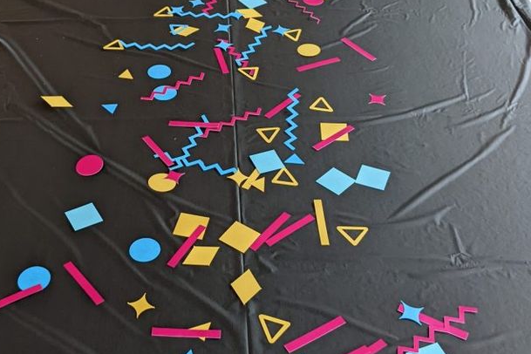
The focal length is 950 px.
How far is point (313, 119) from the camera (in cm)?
113.5
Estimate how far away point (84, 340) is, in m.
0.89
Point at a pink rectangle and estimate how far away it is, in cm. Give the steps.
Location: (315, 334)
Endpoints: (285, 349), (344, 319)
Size in pixels = sqrt((344 - 285)^2 + (349 - 319)^2) = 66 px
True size: about 6.2 cm
Distance = focal length * true size / size in pixels = 950 * 6.2 / 66 = 89.2 cm
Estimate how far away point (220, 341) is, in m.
0.89
